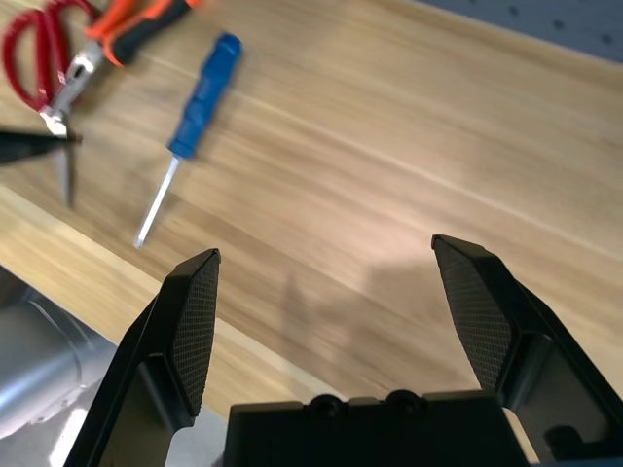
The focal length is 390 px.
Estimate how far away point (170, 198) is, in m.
0.27
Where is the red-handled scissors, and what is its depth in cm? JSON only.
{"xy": [51, 38], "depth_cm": 28.8}
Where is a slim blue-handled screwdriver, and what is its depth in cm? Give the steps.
Position in the image: (217, 70)
Edges: (136, 246), (234, 35)
Size in the image = √((234 - 136)² + (246 - 35)²) = 233 px
Physical size ≈ 15.9 cm
Distance = focal length × physical size / size in the image = 390 × 15.9 / 233 = 26.6 cm
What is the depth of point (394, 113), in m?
0.24
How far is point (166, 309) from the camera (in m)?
0.09
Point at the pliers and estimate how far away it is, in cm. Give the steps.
Position in the image: (122, 29)
Edges: (87, 27), (124, 65)
Size in the image = √((124 - 87)² + (65 - 27)²) = 53 px
Physical size ≈ 3.9 cm
Distance = focal length × physical size / size in the image = 390 × 3.9 / 53 = 28.7 cm
